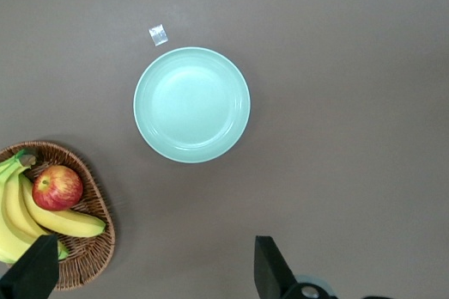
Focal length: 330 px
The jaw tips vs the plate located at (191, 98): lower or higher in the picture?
lower
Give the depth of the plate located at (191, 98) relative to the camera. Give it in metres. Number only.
0.584
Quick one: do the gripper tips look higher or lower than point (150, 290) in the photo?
higher
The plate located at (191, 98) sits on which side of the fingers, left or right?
right
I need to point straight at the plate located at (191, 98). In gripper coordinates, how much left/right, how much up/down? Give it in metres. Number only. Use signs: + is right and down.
(0.033, -0.058)
